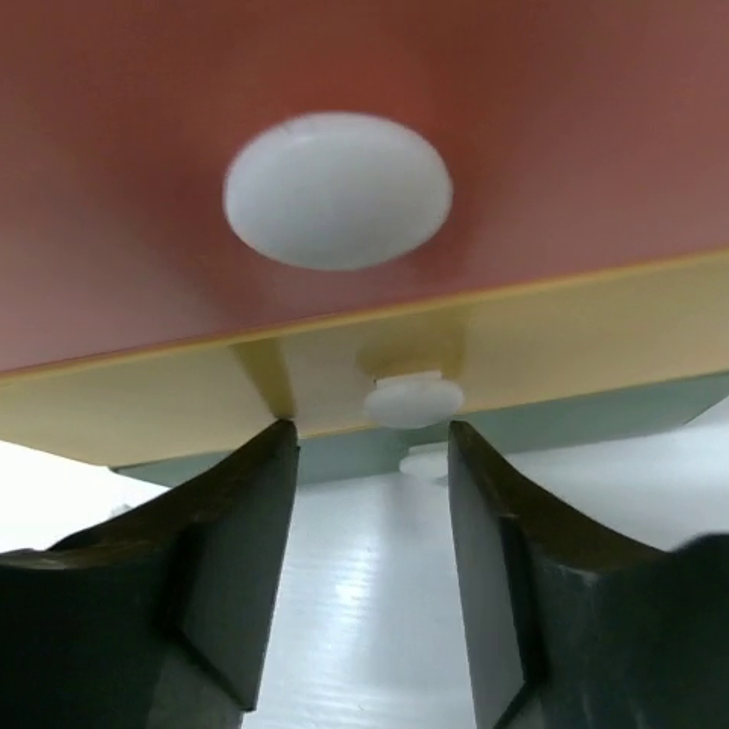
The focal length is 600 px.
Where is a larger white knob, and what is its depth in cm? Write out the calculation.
Pixel: (337, 190)
Opposite edges: (224, 192), (451, 192)
Size in pixels = 451 - 224 = 227 px
Actual size ≈ 2.4 cm
Distance from the camera = focal length × actual size / size in pixels = 600 × 2.4 / 227 = 6.3 cm
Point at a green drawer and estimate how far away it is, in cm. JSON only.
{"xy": [577, 410], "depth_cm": 17.7}
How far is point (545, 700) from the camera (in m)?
0.066
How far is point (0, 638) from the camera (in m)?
0.045
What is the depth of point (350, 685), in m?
0.209
